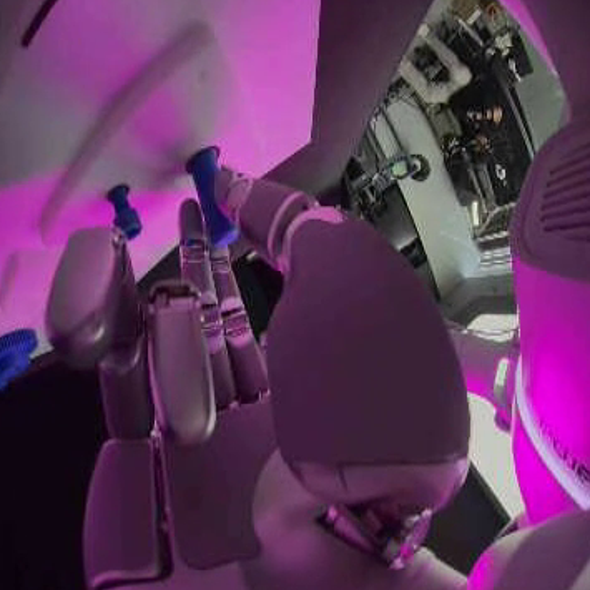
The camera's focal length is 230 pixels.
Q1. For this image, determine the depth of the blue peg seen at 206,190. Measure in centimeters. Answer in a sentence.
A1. It's about 10.6 cm away.

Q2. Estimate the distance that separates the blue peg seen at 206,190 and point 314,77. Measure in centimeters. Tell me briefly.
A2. Roughly 9.1 cm in a straight line.

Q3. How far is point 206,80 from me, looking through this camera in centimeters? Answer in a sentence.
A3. Its depth is about 6.8 cm.

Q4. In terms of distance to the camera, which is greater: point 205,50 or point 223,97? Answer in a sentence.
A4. Point 223,97 is the more distant one.

